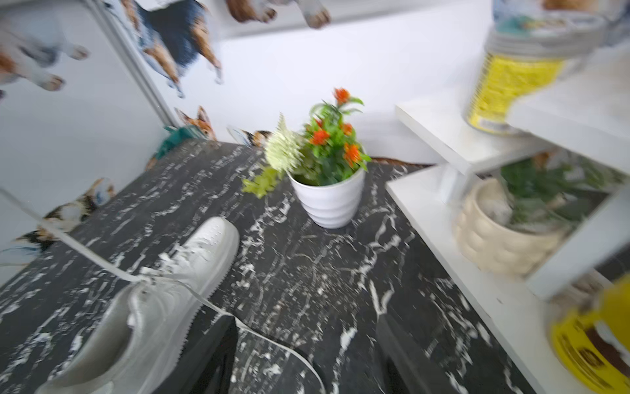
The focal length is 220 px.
How much farther forward along the tool axis is the white flower pot at (x=504, y=251) than the fingertips?
Answer: around 147 mm
Camera view: the sneaker left or right of the gripper?
Answer: left
What's the camera's distance to the sneaker?
Answer: around 246 mm
up or down in the picture so the gripper points at the sneaker
Answer: down
Is the white flower pot at (x=504, y=251) left or right of the gripper, and by how much?
Answer: 233 mm to the right
